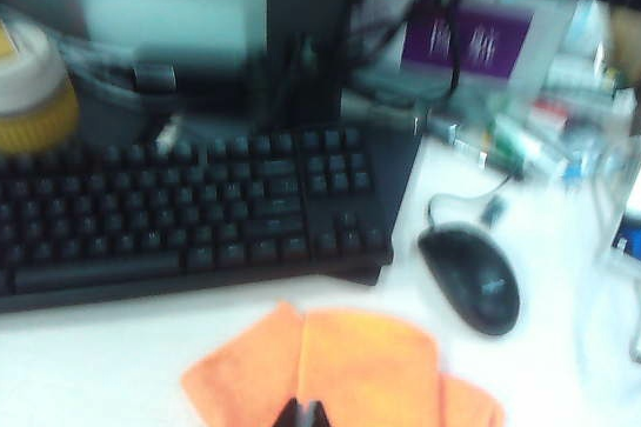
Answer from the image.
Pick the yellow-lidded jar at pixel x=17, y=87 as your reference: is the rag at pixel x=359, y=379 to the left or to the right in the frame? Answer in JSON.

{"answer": "right"}

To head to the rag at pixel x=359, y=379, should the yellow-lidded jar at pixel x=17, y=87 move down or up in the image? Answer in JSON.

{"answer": "down"}

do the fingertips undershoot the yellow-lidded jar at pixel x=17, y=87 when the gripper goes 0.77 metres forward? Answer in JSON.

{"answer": false}

